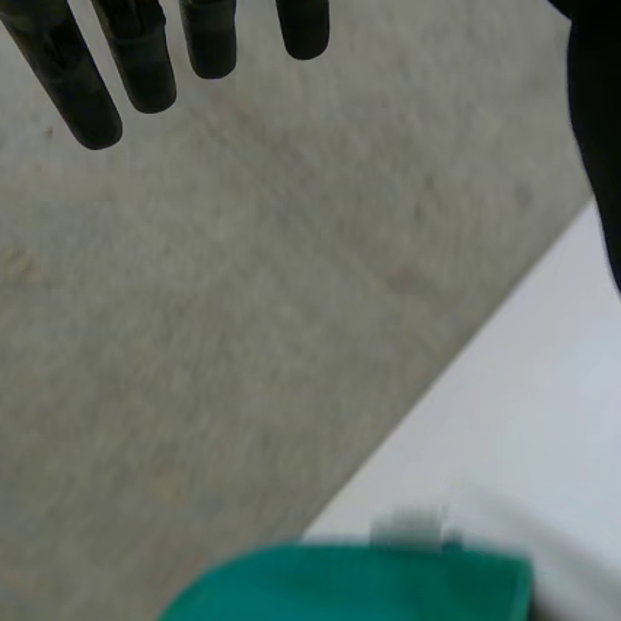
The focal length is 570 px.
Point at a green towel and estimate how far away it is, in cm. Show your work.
Pixel: (286, 583)
Endpoints: (194, 583), (531, 583)
Span in pixels = 531 - 194 = 337 px
Real span ≈ 19.5 cm
Depth = focal length · real span / span in pixels = 570 · 19.5 / 337 = 33.0 cm
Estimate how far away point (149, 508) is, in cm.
59.2
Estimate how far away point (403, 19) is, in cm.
68.1
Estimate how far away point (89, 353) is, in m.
0.59
